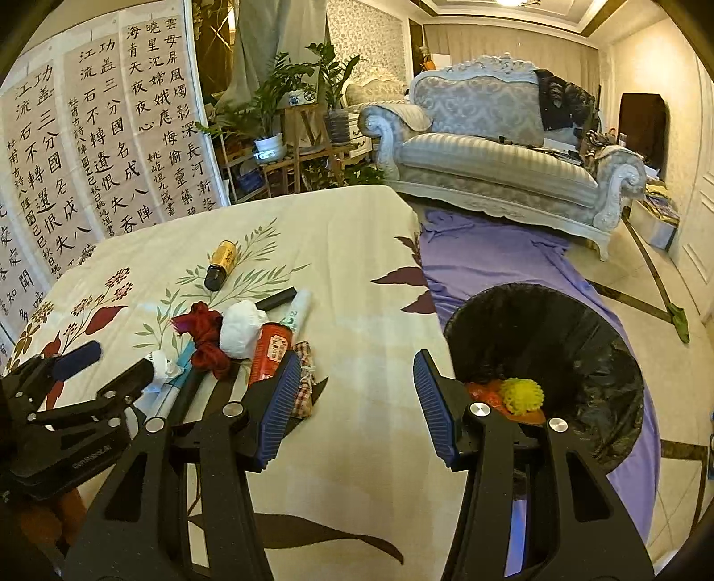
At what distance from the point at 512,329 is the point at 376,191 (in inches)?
11.82

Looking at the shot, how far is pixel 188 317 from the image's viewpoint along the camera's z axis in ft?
0.612

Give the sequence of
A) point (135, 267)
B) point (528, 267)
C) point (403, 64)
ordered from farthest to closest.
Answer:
point (403, 64), point (528, 267), point (135, 267)

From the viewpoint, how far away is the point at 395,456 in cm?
13.5

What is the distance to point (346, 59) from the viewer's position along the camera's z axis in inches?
100.31

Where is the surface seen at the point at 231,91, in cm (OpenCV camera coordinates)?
(-69.1, -107.5, 110.4)

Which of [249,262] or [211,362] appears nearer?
[211,362]

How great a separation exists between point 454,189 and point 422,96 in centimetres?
102.0

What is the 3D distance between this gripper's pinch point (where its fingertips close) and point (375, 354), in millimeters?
64

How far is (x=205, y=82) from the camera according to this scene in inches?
54.12

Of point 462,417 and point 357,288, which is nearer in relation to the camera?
point 462,417

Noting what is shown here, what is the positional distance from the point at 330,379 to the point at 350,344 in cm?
3.2

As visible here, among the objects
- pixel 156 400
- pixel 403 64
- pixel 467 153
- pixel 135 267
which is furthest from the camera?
pixel 403 64

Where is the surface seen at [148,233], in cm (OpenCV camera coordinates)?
(-43.6, -11.5, 44.4)

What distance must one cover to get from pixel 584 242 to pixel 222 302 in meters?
1.983

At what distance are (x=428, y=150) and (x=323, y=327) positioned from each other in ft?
5.283

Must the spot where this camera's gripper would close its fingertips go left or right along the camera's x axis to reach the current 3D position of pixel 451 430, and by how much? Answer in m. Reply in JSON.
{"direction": "right", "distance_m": 0.026}

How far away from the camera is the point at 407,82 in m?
3.699

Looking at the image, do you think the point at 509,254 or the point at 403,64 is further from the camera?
the point at 403,64

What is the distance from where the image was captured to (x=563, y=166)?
1.107 meters

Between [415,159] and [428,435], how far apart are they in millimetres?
1720

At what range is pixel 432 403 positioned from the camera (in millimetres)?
90

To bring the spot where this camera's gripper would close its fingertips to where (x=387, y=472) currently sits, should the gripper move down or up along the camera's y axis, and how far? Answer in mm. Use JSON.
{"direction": "down", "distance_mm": 66}

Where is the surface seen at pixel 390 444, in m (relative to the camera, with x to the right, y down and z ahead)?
(0.019, 0.091, 0.142)

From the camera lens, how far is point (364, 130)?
1.650 metres

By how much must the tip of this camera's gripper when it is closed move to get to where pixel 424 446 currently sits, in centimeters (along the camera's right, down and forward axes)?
(3.7, 5.5, 0.9)

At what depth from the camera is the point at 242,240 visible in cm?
34.9
